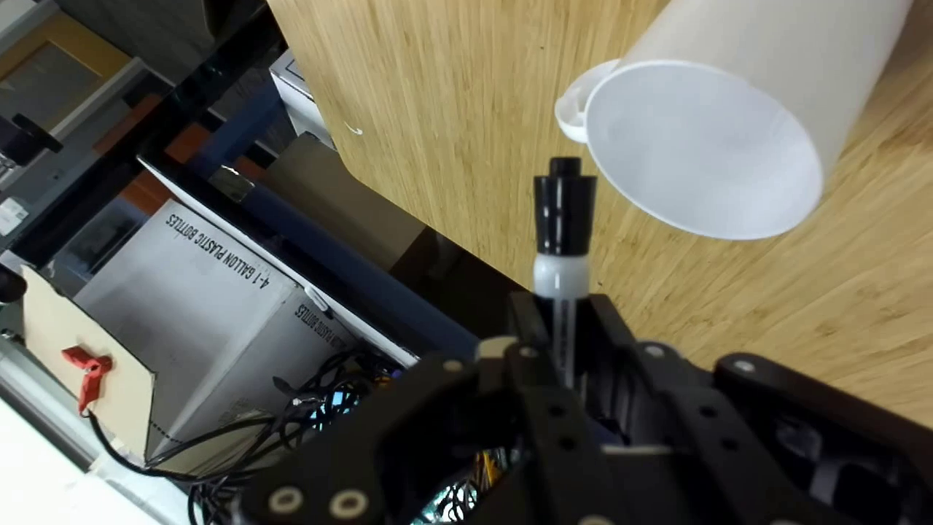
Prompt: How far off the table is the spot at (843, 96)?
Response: 6 centimeters.

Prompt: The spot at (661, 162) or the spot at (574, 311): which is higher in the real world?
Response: The spot at (574, 311).

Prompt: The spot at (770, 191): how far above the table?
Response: 7 centimeters.

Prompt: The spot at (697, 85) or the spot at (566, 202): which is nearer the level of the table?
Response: The spot at (697, 85).

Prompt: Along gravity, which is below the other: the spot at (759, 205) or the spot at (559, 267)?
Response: The spot at (759, 205).

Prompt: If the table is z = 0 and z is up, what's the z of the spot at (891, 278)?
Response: 0 centimeters.

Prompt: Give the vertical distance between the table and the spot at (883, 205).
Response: 0 centimeters.

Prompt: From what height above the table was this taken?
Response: 19 centimeters.

